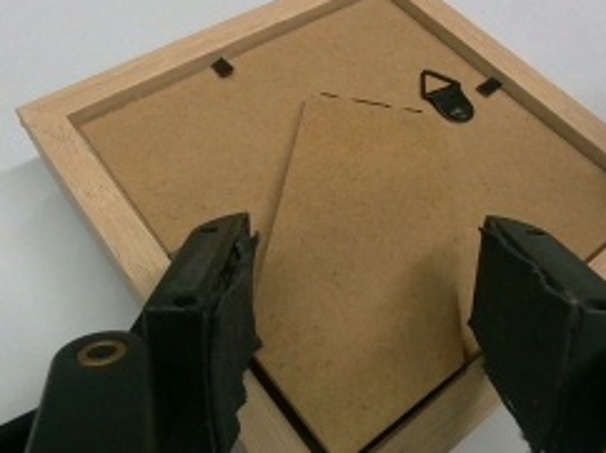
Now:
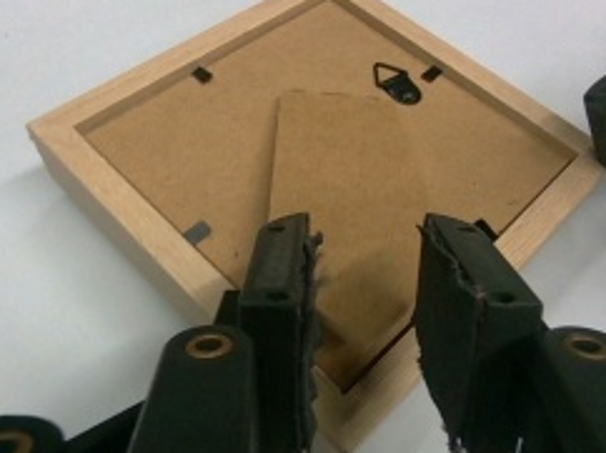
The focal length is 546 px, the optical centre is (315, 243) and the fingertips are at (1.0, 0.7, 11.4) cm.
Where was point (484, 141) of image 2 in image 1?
[543, 174]
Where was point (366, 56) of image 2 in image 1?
[414, 61]
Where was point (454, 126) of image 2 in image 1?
[509, 153]
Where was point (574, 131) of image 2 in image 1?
out of view
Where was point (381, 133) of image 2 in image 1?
[420, 154]
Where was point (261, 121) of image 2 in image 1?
[281, 127]
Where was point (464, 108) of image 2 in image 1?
[524, 132]
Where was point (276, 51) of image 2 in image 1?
[311, 47]
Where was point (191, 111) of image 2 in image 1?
[203, 108]
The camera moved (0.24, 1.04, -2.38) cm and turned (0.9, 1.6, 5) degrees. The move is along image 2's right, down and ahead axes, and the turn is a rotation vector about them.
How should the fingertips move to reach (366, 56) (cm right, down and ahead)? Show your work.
Same point in image 1: (414, 61)
Lens distortion: small
Corrected for the turn = (414, 61) rotated by (-0.9, -1.6, -5) degrees = (382, 64)
Shift in x = 382 - 366 = 16 px
Pixels from centre = 382 - 315 = 67 px
Depth = (focal length · move right - pixels from centre · move ahead) / shift = (546 · 0.24 - 67 · (-2.38)) / 16 = (131.04 - (-159.46)) / 16 = 290.5 / 16 = 18.2 cm
Right of the camera = (x - centre x) · depth / focal length = (366 - 315) · 18.2 / 546 = 1.7 cm
Down from the camera = (y - centre y) · depth / focal length = (56 - 243) · 18.2 / 546 = -6.2 cm
Offset = (right, down, depth) - fingertips = (1.7, -6.2, 18.2) - (1.0, 0.7, 11.4) = (0.7, -6.9, 6.8) cm
If I closed now, would that point be between the fingertips? no
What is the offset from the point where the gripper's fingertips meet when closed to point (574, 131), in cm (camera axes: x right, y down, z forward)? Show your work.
Same point in image 1: out of view, so can't triangulate
Estimated depth ≈ 16.6 cm
Right of the camera = (x - centre x) · depth / focal length = (574 - 315) · 16.6 / 546 = 7.9 cm
Down from the camera = (y - centre y) · depth / focal length = (131 - 243) · 16.6 / 546 = -3.4 cm
Offset = (right, down, depth) - fingertips = (7.9, -3.4, 16.6) - (1.0, 0.7, 11.4) = (6.9, -4.1, 5.2) cm
If I closed now, would that point be between the fingertips? no
